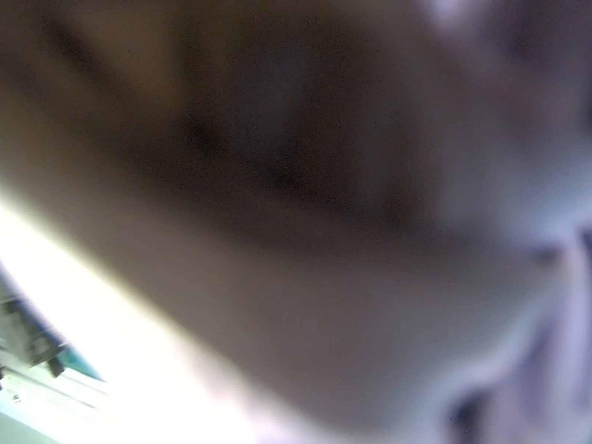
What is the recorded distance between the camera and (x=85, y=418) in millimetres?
304

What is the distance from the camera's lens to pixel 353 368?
0.133m

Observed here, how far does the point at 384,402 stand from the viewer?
64 millimetres

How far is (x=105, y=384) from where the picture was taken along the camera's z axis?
27.4cm

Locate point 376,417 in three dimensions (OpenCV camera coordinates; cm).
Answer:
(2.2, 4.9, 6.9)

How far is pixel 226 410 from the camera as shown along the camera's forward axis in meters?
0.063

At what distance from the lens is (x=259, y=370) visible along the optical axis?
7.7 cm

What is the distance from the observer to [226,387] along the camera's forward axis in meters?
0.146

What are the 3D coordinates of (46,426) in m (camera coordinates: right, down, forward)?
(-0.315, 0.241, 0.340)

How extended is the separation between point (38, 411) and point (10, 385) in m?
0.047

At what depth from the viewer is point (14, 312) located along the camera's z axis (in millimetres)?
171

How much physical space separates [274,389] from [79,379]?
278 millimetres

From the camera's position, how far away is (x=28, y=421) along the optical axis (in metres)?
0.351

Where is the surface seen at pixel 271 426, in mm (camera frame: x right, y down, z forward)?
(-13, 103, 140)
